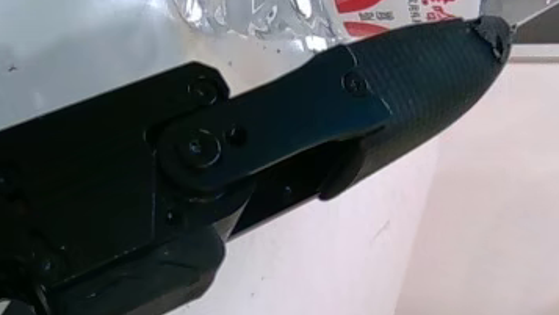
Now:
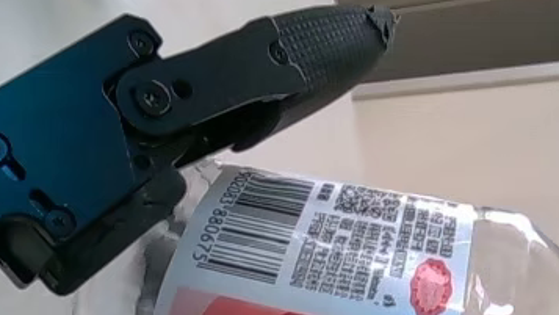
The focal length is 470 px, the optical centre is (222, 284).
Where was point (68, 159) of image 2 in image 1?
moved
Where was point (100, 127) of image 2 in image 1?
moved
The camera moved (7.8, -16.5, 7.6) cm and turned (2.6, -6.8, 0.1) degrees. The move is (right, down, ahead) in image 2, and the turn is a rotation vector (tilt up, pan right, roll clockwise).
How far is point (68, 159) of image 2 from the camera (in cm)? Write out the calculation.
In image 1: it moved, so can't triangulate
Depth by eye ≈ 7.3 cm
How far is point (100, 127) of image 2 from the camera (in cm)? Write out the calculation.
In image 1: it moved, so can't triangulate
Depth by eye ≈ 7.6 cm
